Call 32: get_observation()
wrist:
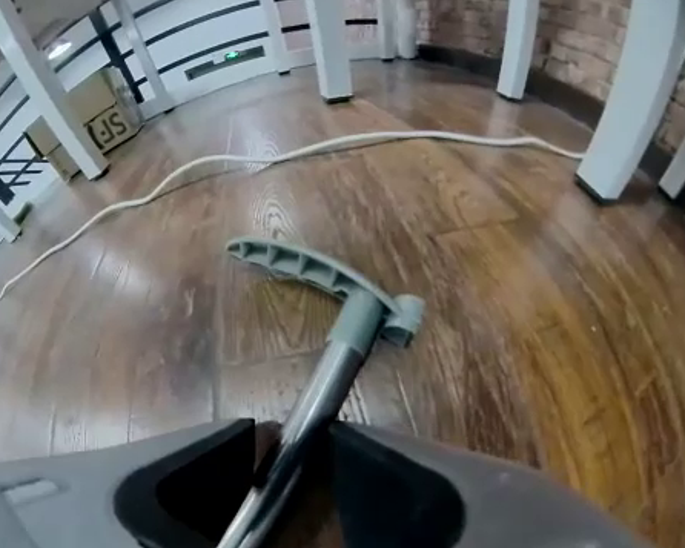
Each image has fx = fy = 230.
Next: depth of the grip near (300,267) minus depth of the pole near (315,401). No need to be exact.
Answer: 0.04 meters
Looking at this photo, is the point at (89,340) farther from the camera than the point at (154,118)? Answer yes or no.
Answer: No
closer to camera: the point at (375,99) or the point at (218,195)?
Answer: The point at (218,195)
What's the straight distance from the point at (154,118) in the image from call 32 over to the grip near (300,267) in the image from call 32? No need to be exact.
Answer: 1.24 meters
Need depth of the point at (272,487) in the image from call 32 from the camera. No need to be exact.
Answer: 0.07 meters
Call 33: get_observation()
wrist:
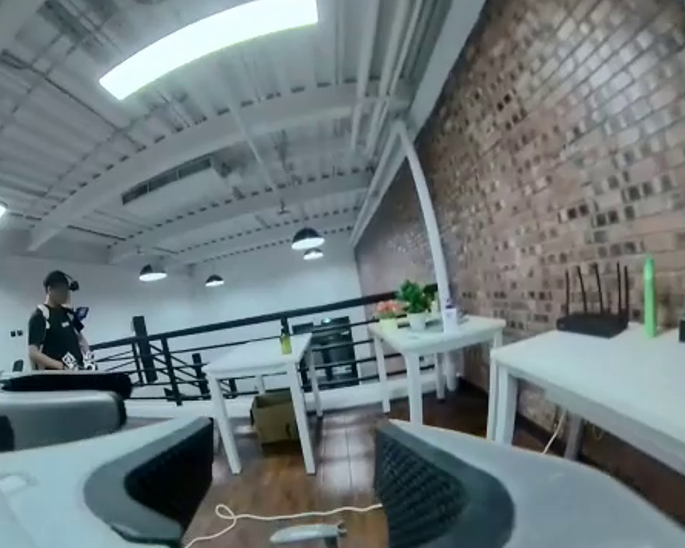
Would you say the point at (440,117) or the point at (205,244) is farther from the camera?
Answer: The point at (205,244)
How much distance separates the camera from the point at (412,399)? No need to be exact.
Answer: 1.06 meters
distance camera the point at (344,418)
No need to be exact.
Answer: 1.72 meters
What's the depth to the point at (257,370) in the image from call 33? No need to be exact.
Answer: 1.11 meters
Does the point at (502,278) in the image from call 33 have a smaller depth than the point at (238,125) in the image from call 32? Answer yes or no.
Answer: No
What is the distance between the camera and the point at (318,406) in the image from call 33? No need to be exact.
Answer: 1.80 meters
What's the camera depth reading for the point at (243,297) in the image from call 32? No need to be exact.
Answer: 0.15 meters
